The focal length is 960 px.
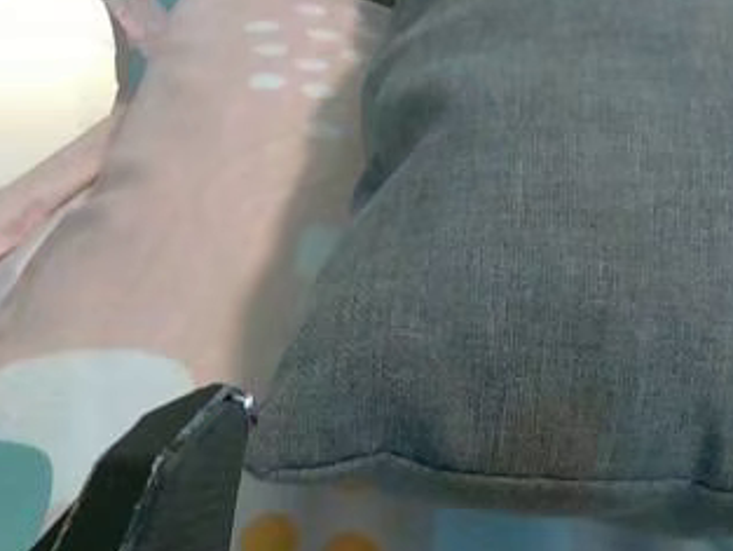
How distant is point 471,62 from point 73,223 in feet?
0.55

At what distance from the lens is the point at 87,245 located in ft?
1.03

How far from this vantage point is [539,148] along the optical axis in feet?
0.61

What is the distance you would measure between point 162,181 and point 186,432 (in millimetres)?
249

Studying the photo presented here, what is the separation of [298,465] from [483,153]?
2.73 inches

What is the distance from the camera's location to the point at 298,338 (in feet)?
0.58

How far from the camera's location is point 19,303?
0.31 m

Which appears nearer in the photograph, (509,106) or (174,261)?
(509,106)

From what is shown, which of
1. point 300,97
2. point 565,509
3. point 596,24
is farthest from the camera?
point 300,97

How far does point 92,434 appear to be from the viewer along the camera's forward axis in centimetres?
26.7

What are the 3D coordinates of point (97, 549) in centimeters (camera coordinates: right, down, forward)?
(-2.1, 2.2, 7.8)

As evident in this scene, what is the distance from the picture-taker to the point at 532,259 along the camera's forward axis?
169 millimetres

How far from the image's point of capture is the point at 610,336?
0.526ft

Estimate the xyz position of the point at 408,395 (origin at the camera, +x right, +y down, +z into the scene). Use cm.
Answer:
(0.7, 2.0, 16.2)

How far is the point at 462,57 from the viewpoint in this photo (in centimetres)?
22.6

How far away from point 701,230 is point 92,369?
179 mm

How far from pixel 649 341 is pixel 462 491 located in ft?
0.14

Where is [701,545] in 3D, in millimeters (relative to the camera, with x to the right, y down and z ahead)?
(92, 74, 256)

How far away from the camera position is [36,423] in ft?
0.88

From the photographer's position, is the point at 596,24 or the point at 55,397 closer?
the point at 596,24

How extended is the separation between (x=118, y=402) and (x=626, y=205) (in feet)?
0.52

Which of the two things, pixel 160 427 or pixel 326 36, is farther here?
pixel 326 36

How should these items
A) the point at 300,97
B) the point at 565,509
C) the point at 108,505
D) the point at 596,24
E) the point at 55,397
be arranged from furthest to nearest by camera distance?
1. the point at 300,97
2. the point at 55,397
3. the point at 596,24
4. the point at 565,509
5. the point at 108,505
